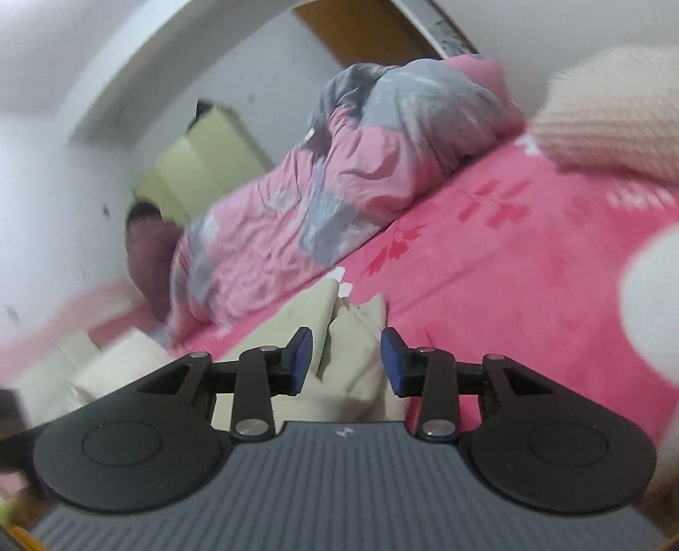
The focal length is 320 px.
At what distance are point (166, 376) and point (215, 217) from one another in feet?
3.608

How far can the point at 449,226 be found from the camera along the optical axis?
420 mm

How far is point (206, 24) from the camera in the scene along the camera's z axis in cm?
208.9

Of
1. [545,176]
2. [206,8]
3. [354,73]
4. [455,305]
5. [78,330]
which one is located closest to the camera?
[455,305]

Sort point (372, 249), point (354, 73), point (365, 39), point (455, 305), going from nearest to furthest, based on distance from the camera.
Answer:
point (455, 305), point (372, 249), point (354, 73), point (365, 39)

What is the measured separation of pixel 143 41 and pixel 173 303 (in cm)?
181.1

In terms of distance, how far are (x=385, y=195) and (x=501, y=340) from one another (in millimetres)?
472

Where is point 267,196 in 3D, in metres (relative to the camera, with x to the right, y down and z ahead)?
(-0.258, -0.213, 1.016)

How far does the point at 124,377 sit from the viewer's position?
0.617 meters

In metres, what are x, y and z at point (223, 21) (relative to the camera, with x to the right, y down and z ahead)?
(-1.130, -2.212, 2.127)

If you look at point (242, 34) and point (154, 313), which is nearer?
point (154, 313)

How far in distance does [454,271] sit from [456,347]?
0.366ft

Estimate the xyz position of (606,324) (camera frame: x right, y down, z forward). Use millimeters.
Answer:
(134, 33, 118)

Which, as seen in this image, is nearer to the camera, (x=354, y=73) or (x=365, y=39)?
(x=354, y=73)

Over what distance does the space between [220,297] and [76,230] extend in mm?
1519

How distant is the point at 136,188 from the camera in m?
2.253

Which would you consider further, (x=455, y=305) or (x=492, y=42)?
(x=492, y=42)

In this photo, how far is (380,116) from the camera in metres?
0.651

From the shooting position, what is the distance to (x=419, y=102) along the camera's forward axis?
56.5 centimetres

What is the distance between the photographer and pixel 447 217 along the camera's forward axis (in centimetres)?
45.6

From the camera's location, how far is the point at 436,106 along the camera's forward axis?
0.556m

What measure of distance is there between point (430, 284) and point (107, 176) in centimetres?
283.2

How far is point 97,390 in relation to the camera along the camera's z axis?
0.542 meters
